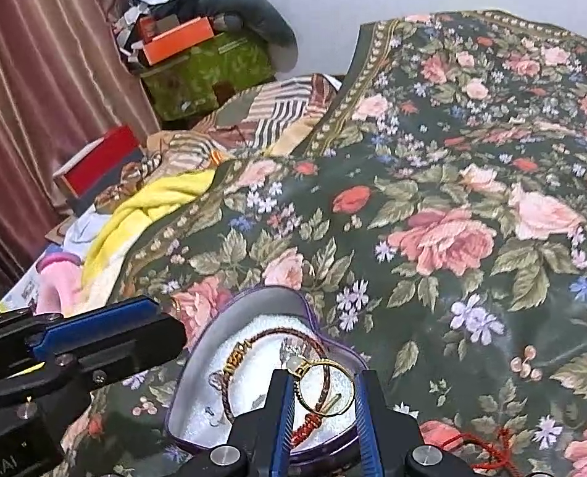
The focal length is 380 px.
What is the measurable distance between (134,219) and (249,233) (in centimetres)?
25.3

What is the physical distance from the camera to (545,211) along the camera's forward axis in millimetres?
210

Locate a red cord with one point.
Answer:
[484,447]

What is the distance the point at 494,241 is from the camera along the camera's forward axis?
202 millimetres

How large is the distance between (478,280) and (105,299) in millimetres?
337

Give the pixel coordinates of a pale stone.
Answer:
[295,363]

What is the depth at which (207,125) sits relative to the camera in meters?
1.146

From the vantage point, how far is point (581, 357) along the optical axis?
0.138m

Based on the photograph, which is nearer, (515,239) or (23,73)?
(515,239)

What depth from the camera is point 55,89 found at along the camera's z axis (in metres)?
1.432

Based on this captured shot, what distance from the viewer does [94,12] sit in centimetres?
142.7

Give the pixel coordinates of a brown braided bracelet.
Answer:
(269, 342)

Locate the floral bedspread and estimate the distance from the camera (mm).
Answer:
[546,189], 232 mm

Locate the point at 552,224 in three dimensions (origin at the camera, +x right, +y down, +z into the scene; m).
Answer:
(0.161, -0.014, 0.200)

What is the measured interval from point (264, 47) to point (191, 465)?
1875 mm

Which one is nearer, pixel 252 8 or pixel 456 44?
pixel 456 44

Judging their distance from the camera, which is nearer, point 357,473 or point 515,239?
point 357,473

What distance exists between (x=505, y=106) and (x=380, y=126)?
0.190m

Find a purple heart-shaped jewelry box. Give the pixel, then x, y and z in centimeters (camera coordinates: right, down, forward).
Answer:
(200, 350), at (-5.0, 5.8, 19.2)

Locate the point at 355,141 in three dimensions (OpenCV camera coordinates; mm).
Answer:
(79, -128, 487)

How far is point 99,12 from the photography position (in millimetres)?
1443

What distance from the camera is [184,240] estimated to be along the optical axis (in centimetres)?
32.6
